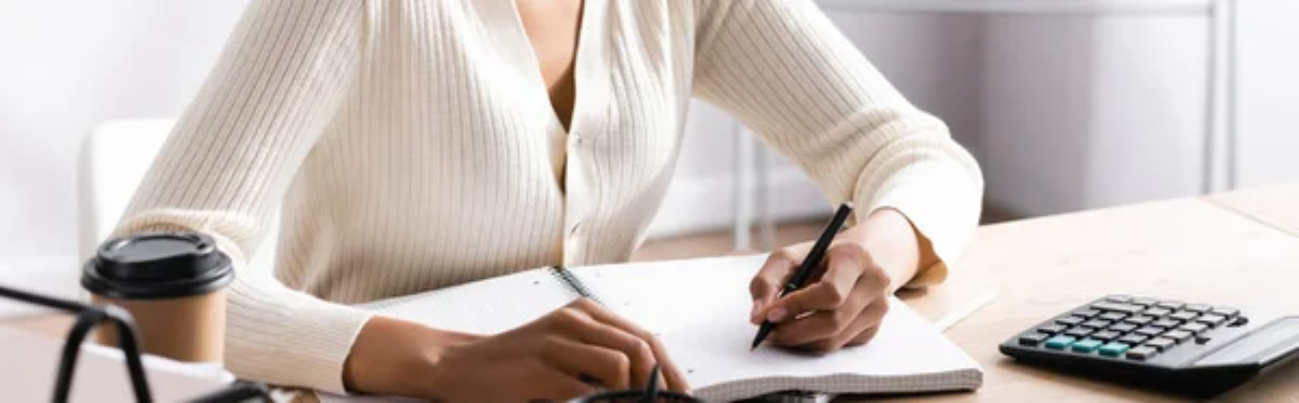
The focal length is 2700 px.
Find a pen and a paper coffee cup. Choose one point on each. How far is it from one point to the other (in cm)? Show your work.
Pen: pixel (808, 265), depth ≈ 198.7 cm
Paper coffee cup: pixel (165, 291), depth ≈ 153.6 cm
Offset across the image ≈ 39.2 cm
Depth offset = 198.7 − 153.6 = 45.1 cm
Distance = √(offset across the image² + depth offset²) = √(39.2² + 45.1²) = 59.8 cm
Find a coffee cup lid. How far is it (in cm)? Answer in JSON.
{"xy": [156, 267], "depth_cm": 153.4}
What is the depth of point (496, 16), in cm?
221.3
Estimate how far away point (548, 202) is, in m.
2.257
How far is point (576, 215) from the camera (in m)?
2.279
